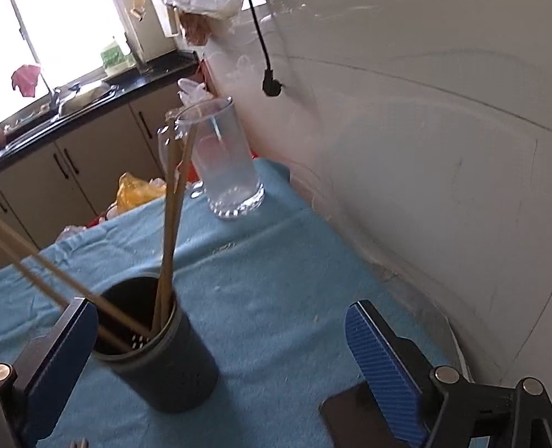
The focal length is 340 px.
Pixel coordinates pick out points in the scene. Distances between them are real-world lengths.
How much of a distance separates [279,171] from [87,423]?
1.608ft

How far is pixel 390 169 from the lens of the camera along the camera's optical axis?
431 millimetres

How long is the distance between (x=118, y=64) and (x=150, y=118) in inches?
24.63

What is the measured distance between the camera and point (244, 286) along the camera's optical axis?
0.358 meters

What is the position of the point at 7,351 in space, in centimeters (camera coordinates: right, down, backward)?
(-34.8, 18.0, -32.7)

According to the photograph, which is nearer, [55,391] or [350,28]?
[55,391]

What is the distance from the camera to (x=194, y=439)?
0.230 m

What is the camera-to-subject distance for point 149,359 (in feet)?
0.654

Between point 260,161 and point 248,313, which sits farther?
point 260,161

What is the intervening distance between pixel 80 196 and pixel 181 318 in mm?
1400

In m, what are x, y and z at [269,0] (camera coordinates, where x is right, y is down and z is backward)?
(0.002, -0.373, -0.483)

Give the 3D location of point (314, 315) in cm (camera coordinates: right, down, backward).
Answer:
(3.7, 8.4, -31.0)

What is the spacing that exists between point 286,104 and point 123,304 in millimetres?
531

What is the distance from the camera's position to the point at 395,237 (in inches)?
19.43

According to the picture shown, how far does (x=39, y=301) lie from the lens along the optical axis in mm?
403

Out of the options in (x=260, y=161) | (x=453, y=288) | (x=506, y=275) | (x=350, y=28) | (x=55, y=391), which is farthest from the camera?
(x=260, y=161)

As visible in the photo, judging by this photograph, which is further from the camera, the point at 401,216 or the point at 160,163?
the point at 160,163

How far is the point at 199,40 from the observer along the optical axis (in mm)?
901

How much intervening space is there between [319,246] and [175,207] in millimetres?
205

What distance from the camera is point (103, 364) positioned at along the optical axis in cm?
20.0

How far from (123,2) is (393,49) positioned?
5.746 feet

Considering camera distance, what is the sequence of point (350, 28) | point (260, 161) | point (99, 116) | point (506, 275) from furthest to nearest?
point (99, 116), point (260, 161), point (350, 28), point (506, 275)

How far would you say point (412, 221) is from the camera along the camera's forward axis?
43.3cm
